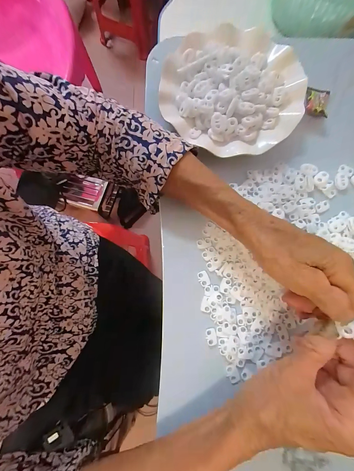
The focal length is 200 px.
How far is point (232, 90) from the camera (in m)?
0.251
